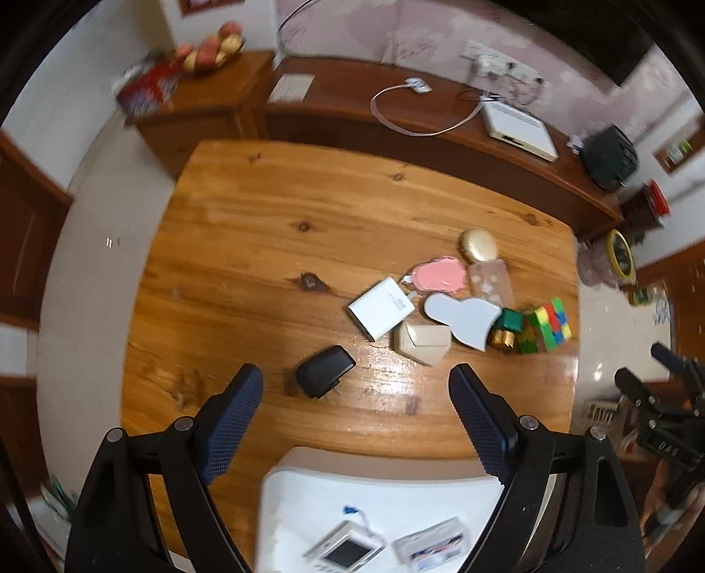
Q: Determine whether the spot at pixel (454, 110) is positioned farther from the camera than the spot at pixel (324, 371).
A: yes
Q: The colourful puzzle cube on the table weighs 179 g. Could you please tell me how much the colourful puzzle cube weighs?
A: 179 g
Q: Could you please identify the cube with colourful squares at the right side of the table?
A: A Rubik's cube
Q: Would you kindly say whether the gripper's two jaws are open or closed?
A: The gripper's jaws are open.
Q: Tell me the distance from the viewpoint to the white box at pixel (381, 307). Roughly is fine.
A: 0.26m
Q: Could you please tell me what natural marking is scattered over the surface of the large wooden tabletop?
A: Dark knots and wood grain
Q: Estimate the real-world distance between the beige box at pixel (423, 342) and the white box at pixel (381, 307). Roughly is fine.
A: 0.05m
